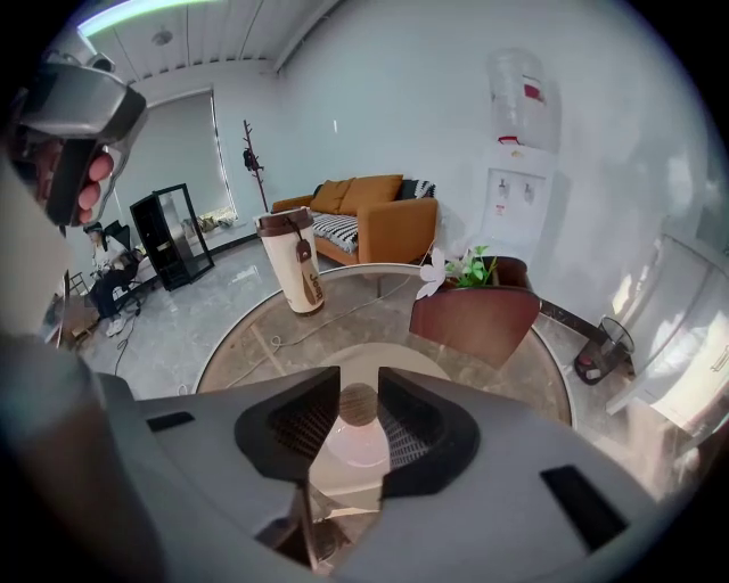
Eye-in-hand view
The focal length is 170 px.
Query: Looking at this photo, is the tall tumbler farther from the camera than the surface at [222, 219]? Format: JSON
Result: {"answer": false}
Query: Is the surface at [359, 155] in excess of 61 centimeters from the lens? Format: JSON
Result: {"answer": true}
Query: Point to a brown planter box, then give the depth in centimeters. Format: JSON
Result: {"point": [478, 313], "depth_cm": 17.7}
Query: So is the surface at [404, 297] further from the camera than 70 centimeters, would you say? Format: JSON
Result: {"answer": false}
